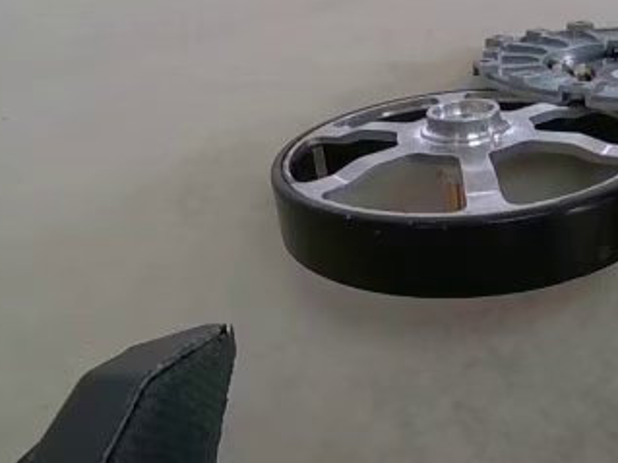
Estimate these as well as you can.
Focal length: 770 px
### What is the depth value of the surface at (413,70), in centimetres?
Roughly 24.2 cm.

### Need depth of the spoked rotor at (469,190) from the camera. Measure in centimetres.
The depth is 15.7 cm.

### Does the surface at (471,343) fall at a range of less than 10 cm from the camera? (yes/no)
no

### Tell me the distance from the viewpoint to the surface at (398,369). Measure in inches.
5.9 in or so.

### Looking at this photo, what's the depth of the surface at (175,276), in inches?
The depth is 7.0 in.

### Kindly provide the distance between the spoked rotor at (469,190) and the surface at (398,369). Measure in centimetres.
About 4.0 cm.

